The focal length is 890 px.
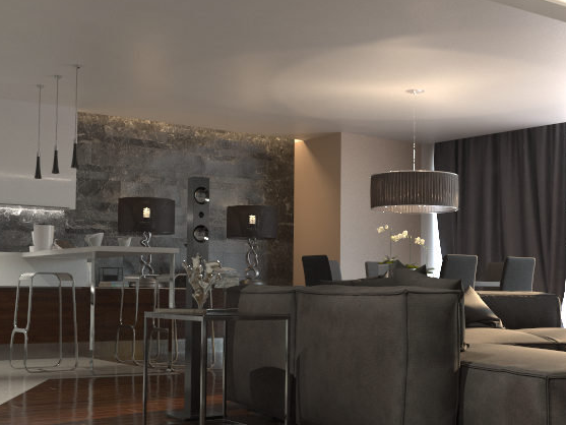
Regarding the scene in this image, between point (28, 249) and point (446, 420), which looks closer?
point (446, 420)

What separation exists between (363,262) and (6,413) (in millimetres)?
6077

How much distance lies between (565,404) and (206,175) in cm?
768

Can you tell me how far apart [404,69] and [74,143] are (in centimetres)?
278

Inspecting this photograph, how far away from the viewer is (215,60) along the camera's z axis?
23.8ft

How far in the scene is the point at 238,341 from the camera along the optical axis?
4.96 metres

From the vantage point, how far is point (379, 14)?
5949mm

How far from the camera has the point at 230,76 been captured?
25.6 feet

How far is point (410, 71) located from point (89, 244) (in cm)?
300

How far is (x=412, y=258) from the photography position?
35.9 ft

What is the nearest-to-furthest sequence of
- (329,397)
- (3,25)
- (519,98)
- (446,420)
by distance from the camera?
(446,420)
(329,397)
(3,25)
(519,98)

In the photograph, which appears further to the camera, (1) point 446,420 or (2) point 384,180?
(2) point 384,180

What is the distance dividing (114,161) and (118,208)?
1.96 feet

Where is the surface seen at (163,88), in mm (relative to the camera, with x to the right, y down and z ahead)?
(-1087, -1126, 8323)

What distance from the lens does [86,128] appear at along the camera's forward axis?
970 cm

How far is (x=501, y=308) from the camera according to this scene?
5836 millimetres

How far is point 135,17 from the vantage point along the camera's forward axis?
20.3ft

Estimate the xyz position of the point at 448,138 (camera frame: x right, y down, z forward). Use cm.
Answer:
(199, -89, 1066)

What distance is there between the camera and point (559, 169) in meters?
9.80

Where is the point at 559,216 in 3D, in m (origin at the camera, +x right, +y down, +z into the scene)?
(3.09, 0.04, 9.80)

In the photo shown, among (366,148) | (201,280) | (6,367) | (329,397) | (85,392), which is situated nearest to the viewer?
(329,397)

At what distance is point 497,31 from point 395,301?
3362 mm

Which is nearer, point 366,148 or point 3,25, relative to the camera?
point 3,25
